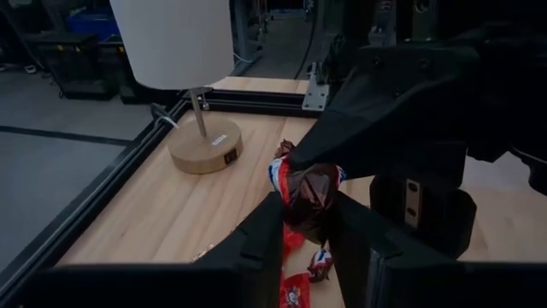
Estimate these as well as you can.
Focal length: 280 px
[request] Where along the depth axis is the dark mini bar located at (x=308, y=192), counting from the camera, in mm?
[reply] 95
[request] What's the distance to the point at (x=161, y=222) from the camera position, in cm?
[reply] 42.7
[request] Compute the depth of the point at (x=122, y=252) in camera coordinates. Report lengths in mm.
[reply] 390
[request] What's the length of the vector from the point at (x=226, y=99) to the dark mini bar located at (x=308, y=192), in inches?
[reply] 24.4
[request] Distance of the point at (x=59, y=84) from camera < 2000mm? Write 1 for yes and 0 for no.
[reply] 0
